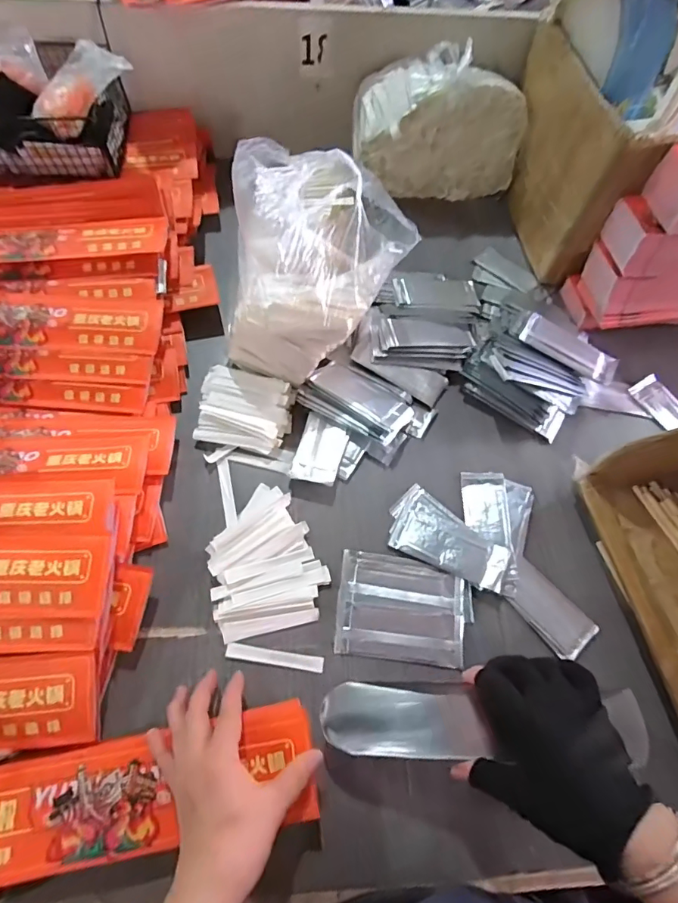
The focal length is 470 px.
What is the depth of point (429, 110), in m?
0.67
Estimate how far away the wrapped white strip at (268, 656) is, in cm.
44.4
